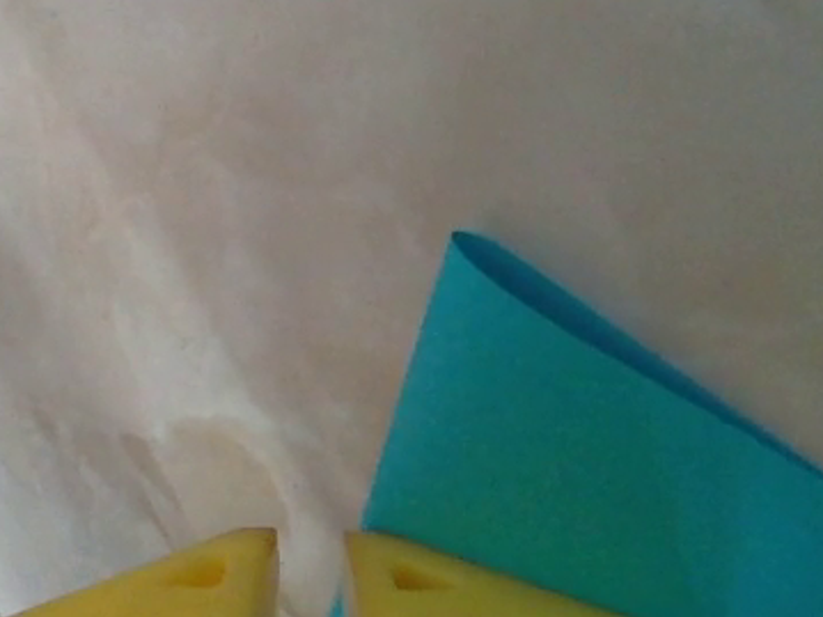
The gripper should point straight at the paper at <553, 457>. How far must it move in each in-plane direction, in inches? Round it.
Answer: right 1; up 1
